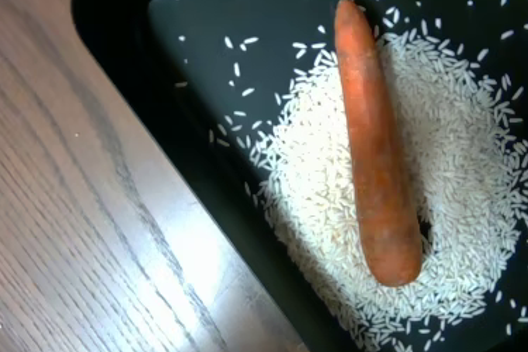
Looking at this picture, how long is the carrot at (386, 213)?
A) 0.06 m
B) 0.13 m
B)

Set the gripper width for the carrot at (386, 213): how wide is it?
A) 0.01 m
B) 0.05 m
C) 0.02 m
C)

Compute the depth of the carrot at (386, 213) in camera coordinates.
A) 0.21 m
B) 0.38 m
A)

